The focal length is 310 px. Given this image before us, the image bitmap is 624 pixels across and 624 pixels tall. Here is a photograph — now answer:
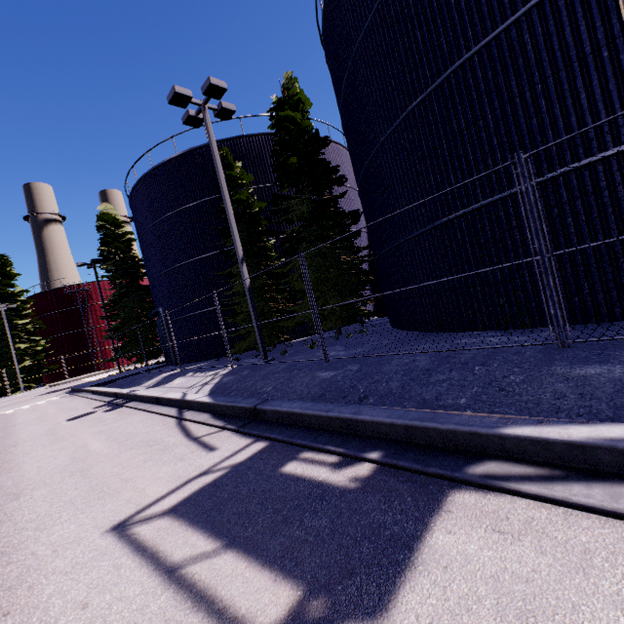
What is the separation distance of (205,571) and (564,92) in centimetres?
865

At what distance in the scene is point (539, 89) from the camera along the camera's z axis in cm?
592

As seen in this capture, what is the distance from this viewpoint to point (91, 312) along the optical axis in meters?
42.3

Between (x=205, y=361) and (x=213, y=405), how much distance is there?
13.0 meters

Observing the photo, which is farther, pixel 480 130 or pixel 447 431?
pixel 480 130

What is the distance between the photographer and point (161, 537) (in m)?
2.77

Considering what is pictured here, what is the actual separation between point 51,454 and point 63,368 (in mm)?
40454

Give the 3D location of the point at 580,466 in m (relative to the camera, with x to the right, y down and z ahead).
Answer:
(1.96, 1.13, 2.28)

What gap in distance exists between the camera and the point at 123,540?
113 inches

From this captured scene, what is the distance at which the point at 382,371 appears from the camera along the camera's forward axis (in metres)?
6.37

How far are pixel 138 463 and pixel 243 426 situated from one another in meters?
1.60

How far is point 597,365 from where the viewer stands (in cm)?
401

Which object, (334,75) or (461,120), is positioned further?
(334,75)

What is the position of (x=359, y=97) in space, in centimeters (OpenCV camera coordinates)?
(157, -709, 1034)

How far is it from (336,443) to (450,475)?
4.51 feet

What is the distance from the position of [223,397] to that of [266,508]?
13.1 ft

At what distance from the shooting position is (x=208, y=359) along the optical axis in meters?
19.0

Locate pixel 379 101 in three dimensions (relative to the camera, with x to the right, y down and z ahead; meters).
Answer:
(2.01, -6.25, 9.27)

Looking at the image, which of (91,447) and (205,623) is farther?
(91,447)

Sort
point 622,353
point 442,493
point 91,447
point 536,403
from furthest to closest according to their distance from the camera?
point 91,447 → point 622,353 → point 536,403 → point 442,493

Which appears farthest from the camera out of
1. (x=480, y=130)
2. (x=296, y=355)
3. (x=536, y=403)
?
(x=296, y=355)

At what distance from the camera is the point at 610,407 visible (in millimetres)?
3254

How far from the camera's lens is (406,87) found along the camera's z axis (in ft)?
26.9
